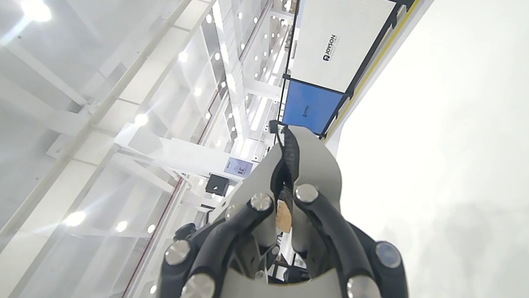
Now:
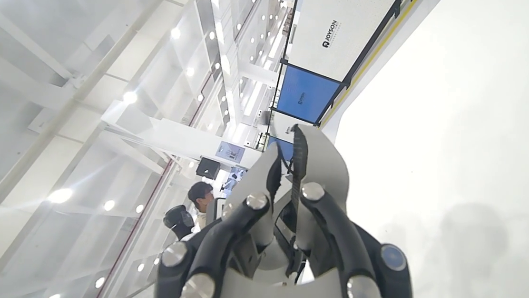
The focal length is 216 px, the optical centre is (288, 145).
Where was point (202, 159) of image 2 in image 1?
[211, 175]
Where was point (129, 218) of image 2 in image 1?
[141, 239]
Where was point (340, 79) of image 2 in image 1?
[343, 90]
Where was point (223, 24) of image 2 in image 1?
[228, 45]
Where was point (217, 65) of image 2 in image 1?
[223, 84]
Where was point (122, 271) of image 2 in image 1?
[134, 294]
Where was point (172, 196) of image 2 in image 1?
[183, 215]
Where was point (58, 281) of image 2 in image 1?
out of view
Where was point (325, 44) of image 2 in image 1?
[325, 58]
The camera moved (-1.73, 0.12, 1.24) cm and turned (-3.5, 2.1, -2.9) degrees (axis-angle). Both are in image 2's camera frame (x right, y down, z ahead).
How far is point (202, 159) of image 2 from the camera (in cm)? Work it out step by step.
In image 1: (211, 175)
Lens distortion: small
Corrected for the turn = (211, 175) rotated by (3.5, -2.1, 2.9) degrees = (201, 158)
Shift in x = 201 - 202 = -1 px, too small to triangulate
Depth by eye ~ 577.5 cm
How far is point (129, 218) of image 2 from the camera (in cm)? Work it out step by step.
In image 1: (141, 239)
Lens distortion: small
Corrected for the turn = (141, 239) rotated by (3.5, -2.1, 2.9) degrees = (128, 218)
Shift in x = 128 - 129 = -1 px, too small to triangulate
Depth by eye ~ 692.0 cm
